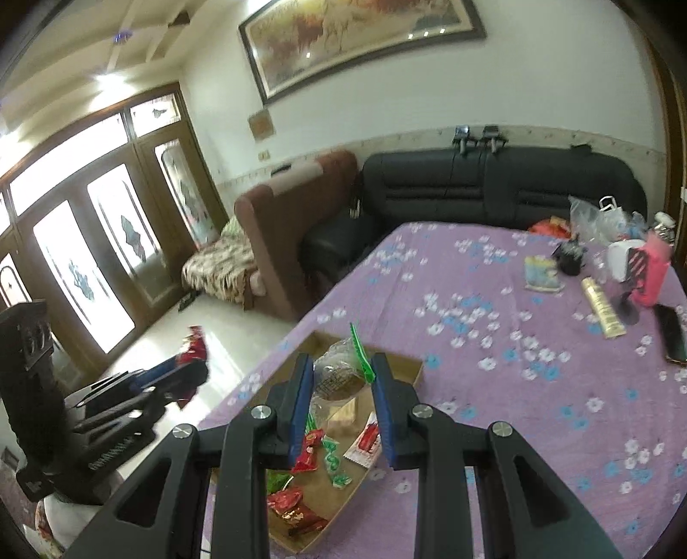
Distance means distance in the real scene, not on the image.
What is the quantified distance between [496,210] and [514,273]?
37.86 inches

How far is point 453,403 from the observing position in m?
0.31

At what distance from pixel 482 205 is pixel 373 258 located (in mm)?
992

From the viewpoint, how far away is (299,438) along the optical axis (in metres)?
0.07

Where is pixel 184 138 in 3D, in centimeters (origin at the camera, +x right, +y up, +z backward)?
(-195.1, 177.1, -251.1)

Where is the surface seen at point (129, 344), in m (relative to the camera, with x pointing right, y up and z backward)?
(-2.396, -0.690, -2.167)

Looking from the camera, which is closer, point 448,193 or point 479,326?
point 479,326

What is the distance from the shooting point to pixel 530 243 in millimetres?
540

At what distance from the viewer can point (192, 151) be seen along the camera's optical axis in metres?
2.63

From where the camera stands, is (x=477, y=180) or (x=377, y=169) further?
(x=377, y=169)

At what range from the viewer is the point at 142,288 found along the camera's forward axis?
2349 millimetres

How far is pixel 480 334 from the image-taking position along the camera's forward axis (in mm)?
388

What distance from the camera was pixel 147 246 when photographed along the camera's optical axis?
7.821 feet

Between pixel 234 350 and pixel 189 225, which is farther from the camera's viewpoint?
pixel 189 225

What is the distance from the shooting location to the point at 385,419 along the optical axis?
0.252 feet

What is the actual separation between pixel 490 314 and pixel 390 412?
418 mm

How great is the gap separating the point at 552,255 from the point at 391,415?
0.62 metres

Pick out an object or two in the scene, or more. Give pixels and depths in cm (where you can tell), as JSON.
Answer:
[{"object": "table", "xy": [537, 388], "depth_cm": 27.4}, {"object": "pink bottle", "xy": [654, 276]}, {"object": "shallow cardboard tray", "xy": [412, 371], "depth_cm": 35.9}, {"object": "clear zip bag", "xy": [339, 375]}, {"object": "gold tube", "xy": [602, 308]}, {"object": "phone", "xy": [673, 332]}]
